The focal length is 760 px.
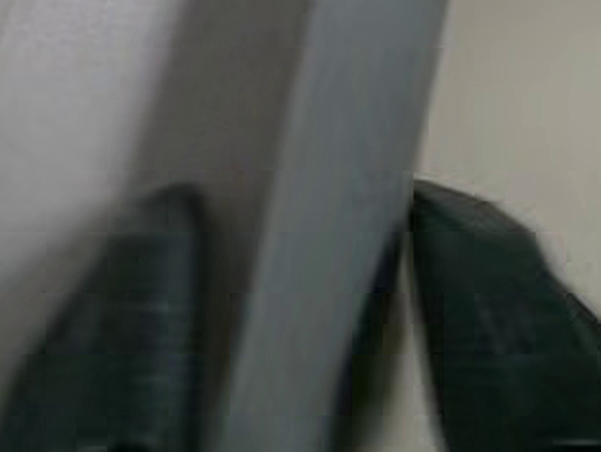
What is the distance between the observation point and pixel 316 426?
0.084 m

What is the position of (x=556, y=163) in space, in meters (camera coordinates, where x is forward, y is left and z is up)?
(0.103, -0.034, 0.008)

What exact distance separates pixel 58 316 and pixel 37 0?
6.7 centimetres

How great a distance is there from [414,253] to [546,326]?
20 millimetres

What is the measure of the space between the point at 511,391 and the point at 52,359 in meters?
0.041

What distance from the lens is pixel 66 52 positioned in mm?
114

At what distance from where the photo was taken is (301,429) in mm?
82

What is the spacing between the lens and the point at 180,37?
11.4 centimetres

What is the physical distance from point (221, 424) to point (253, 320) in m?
0.011

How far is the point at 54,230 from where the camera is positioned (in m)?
0.105

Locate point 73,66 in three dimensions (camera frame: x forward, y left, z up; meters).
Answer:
(0.113, 0.035, 0.025)

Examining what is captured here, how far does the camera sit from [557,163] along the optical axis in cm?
10.3

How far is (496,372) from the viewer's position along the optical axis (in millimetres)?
74

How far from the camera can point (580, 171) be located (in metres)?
0.105

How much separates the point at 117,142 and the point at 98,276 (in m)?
0.041

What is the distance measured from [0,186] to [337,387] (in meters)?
0.056

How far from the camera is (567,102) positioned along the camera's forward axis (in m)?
0.107

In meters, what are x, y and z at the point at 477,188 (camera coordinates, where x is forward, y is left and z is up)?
(0.097, -0.022, 0.005)

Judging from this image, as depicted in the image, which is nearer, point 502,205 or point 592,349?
point 592,349
